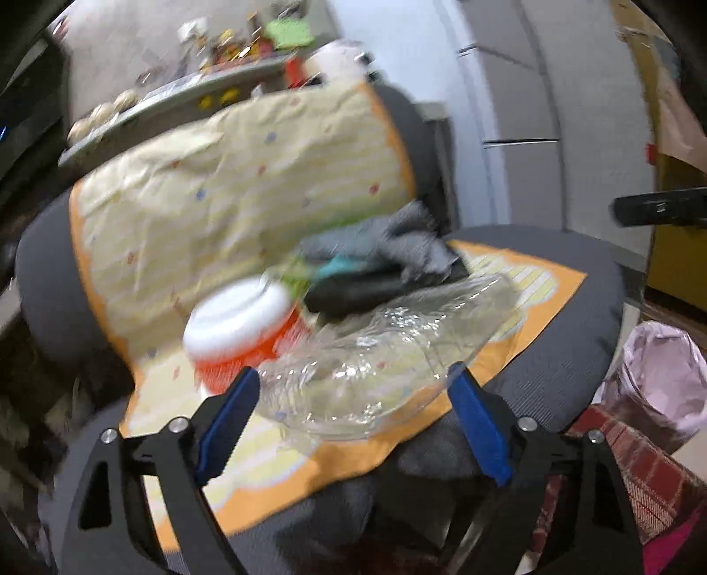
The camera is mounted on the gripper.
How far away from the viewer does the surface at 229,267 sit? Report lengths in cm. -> I'd estimate 37cm.
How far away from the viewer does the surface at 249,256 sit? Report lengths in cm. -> I'd estimate 38cm.
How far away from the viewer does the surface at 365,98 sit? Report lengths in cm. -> I'd estimate 42cm.
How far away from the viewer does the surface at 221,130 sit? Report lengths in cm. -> I'd estimate 32cm.
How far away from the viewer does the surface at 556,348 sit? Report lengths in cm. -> I'd estimate 18cm.
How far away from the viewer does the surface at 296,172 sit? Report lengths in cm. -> I'd estimate 38cm.
